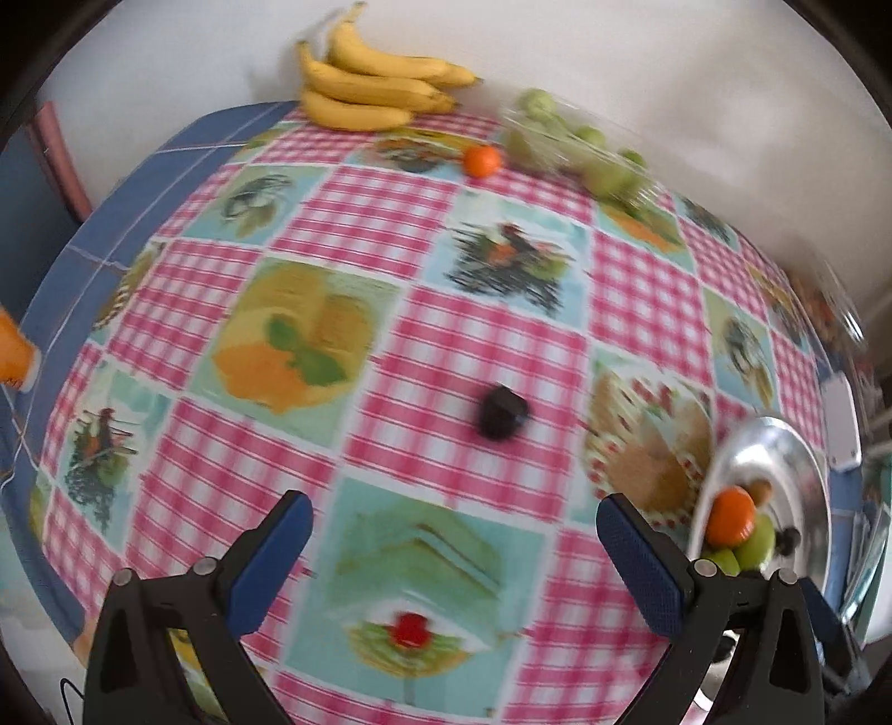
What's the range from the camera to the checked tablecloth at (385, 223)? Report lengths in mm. Approximately 240 mm.
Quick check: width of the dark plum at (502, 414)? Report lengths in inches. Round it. Approximately 1 in.
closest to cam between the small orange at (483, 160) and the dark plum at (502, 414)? The dark plum.
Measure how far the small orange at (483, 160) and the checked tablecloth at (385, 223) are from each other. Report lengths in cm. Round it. Approximately 11 cm.
